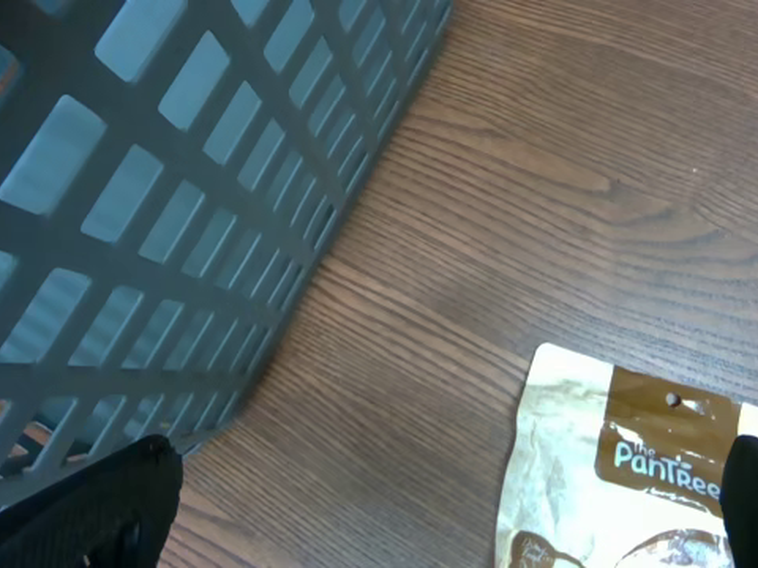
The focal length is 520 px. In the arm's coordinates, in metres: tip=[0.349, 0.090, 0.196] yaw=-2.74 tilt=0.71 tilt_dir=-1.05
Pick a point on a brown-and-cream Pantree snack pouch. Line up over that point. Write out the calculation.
Brown-and-cream Pantree snack pouch: pixel (624, 439)
Going straight down, the gripper lands at: (475, 434)
Error right in the picture ≈ 0.078 m
Error up in the picture ≈ -0.001 m
Picture right, in the arm's axes = (cos(yaw), sin(yaw)) = (cos(-2.74), sin(-2.74)) = (-0.920, -0.391)
Picture up, in the arm's axes = (-sin(yaw), cos(yaw)) = (0.391, -0.920)
Move = error right · picture right + error up · picture up = 0.078 · (-0.920, -0.391) + (-0.001) · (0.391, -0.920) = (-0.072, -0.030) m
Target = tip + move = (0.349, 0.090) + (-0.072, -0.030) = (0.277, 0.060) m
Length of the move = √((-0.072)² + (-0.030)²) = 0.078 m
Lined up before the move (within 0.02 m)? 0.078 ≥ 0.02, so no
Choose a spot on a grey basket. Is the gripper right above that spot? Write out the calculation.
Grey basket: pixel (165, 127)
Going straight down, the gripper lands at: (475, 434)
Error right in the picture ≈ -0.077 m
Error up in the picture ≈ 0.085 m
Picture right, in the arm's axes = (cos(yaw), sin(yaw)) = (cos(-2.74), sin(-2.74)) = (-0.920, -0.391)
Picture up, in the arm's axes = (-sin(yaw), cos(yaw)) = (0.391, -0.920)
Move = error right · picture right + error up · picture up = -0.077 · (-0.920, -0.391) + 0.085 · (0.391, -0.920) = (0.104, -0.048) m
Target = tip + move = (0.349, 0.090) + (0.104, -0.048) = (0.453, 0.042) m
Length of the move = √(0.104² + (-0.048)²) = 0.115 m
Lined up (within 0.02 m)? 0.115 ≥ 0.02, so no
